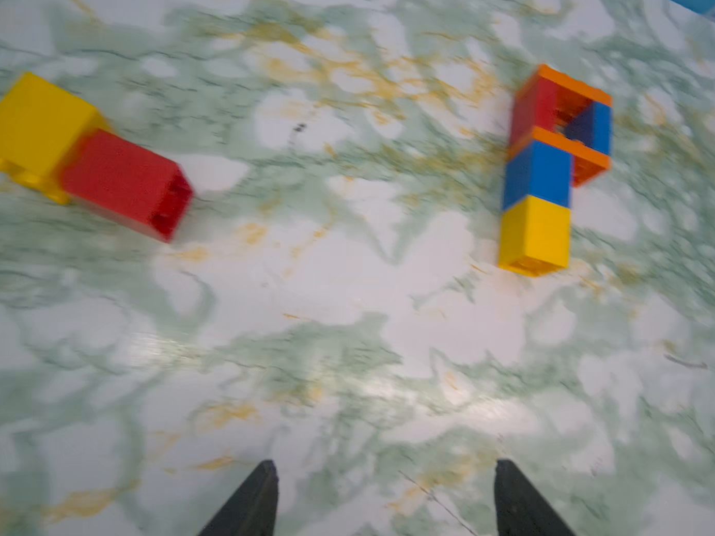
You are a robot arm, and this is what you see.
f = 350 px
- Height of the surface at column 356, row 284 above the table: 0.000 m
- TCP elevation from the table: 0.107 m
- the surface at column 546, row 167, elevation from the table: 0.033 m
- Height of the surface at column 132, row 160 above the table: 0.030 m
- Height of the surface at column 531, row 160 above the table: 0.032 m
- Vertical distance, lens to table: 0.206 m
